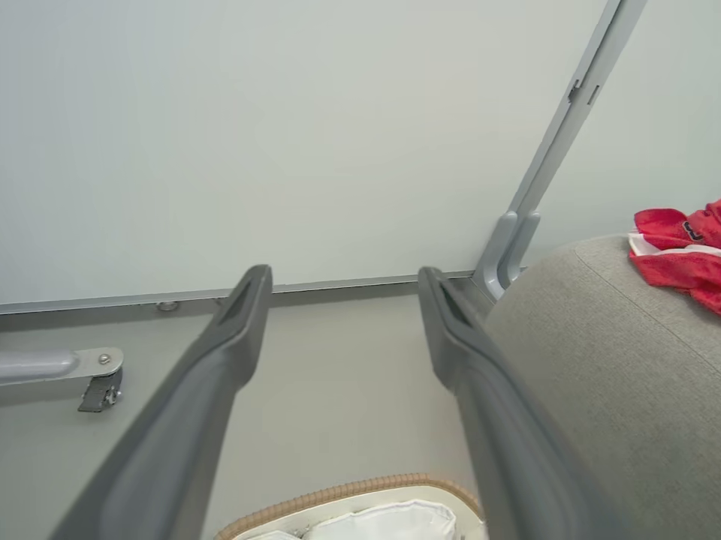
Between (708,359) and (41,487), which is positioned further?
(41,487)

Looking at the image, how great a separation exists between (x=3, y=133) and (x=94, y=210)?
129mm

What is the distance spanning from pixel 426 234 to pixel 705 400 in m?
0.46

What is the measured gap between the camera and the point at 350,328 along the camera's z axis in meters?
0.73

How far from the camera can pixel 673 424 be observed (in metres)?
0.36

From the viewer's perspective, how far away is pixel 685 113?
775 mm

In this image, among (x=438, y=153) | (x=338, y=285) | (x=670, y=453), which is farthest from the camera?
(x=338, y=285)

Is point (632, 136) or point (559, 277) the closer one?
point (559, 277)

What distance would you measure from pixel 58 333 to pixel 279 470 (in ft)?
1.42

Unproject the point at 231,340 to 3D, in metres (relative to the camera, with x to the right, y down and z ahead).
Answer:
(-0.028, 0.015, 0.077)

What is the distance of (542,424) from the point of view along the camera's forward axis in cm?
6.5

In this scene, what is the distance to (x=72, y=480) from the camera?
1.385 feet

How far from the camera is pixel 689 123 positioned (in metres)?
0.80

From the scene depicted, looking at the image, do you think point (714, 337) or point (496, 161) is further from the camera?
point (496, 161)

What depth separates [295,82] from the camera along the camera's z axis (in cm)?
46.1

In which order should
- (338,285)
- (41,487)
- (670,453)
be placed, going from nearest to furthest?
(670,453) → (41,487) → (338,285)

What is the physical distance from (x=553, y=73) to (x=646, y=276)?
375mm

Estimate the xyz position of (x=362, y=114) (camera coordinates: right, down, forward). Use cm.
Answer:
(0.3, -22.7, 52.3)

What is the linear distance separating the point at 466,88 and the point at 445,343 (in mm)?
577

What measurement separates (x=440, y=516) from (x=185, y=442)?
0.42 meters

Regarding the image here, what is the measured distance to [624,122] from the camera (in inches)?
28.70

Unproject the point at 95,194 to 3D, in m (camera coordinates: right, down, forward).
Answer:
(-0.350, -0.100, 0.450)

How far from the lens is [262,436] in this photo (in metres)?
0.53
